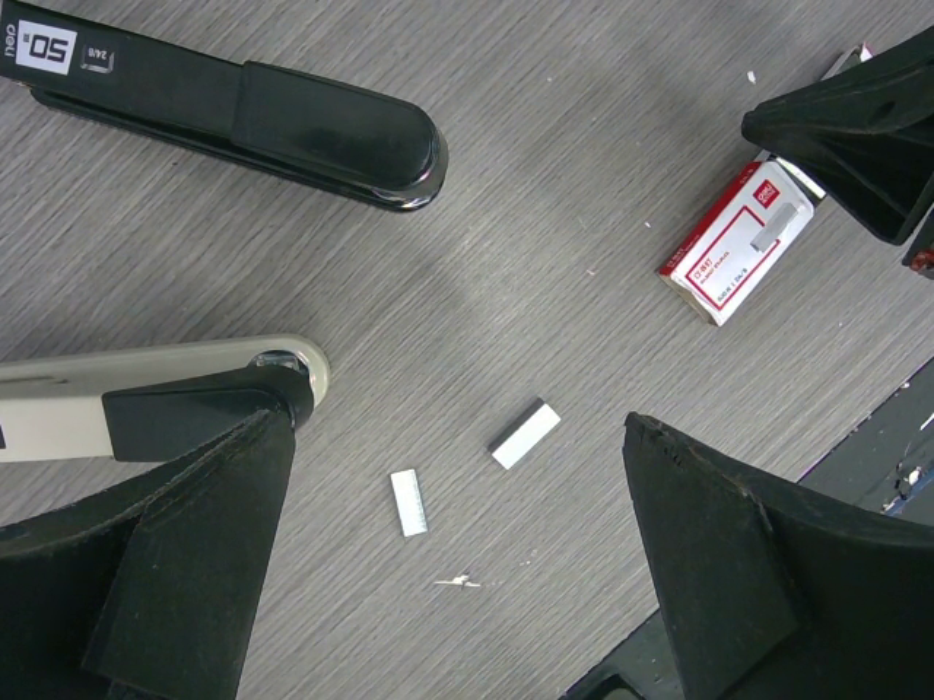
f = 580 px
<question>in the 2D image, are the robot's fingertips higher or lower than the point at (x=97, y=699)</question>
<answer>higher</answer>
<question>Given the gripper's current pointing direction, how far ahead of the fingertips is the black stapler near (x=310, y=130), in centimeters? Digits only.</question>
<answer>8.0</answer>
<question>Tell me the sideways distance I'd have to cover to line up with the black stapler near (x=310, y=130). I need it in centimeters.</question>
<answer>left: 4.4</answer>
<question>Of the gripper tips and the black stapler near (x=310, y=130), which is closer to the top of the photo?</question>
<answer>the black stapler near (x=310, y=130)</answer>
